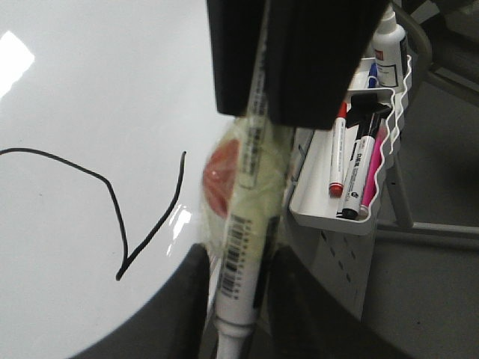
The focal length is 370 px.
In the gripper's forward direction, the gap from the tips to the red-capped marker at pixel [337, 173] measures 12 in.
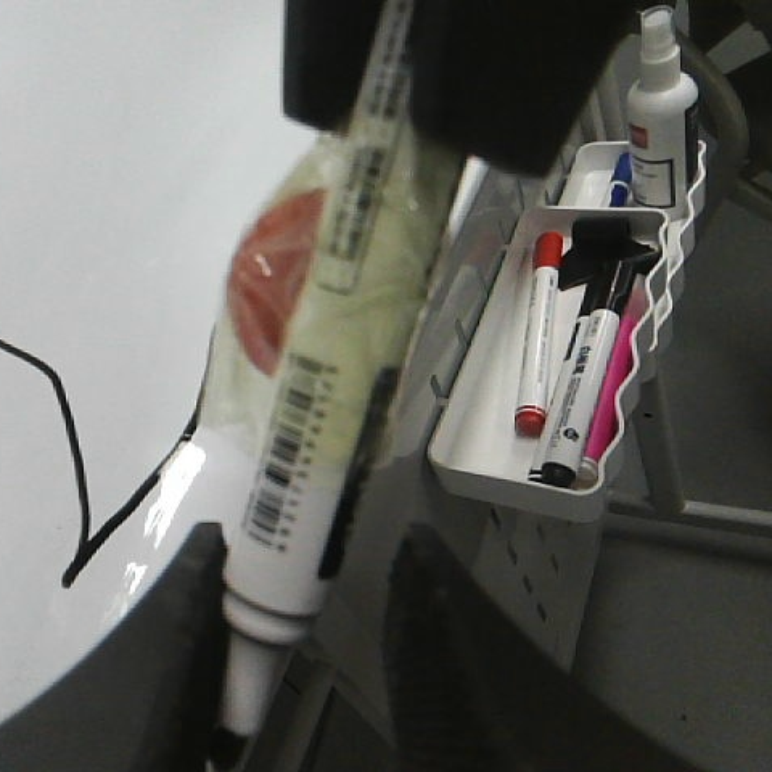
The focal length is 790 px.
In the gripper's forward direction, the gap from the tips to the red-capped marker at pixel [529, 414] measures 11 in.
